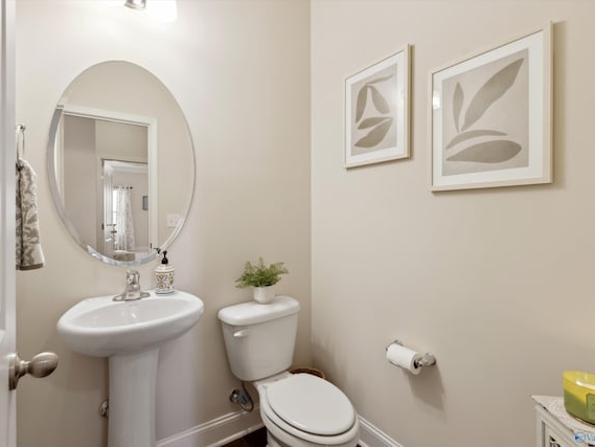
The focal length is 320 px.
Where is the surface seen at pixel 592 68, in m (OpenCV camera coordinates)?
(0.90, -0.47, 1.03)

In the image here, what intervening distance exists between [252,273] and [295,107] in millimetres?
1063

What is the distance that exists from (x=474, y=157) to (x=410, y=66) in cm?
54

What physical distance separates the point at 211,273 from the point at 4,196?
3.92 feet

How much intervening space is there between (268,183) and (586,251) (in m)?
1.41

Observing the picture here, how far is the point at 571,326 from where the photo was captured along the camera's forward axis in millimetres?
1075

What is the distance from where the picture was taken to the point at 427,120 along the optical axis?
1444mm

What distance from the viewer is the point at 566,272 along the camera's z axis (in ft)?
3.56

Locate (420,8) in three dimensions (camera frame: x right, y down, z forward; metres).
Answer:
(0.55, -0.95, 1.46)

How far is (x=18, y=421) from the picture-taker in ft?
3.96

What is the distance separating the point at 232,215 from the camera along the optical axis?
1.76 metres

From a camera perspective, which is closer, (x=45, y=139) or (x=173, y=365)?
(x=45, y=139)

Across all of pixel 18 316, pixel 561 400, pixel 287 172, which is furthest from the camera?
pixel 287 172

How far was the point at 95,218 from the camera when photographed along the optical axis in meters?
1.39

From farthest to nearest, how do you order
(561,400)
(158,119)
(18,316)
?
(158,119), (18,316), (561,400)

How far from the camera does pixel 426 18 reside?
1.44m

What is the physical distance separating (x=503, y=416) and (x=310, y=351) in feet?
3.66

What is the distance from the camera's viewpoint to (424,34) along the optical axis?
1454 millimetres

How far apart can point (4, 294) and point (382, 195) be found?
147cm

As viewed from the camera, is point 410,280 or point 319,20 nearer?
point 410,280

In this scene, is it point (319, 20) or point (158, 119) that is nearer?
point (158, 119)

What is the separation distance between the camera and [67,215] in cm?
130

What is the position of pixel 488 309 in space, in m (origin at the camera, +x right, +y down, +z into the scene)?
(0.73, 0.33, 1.27)
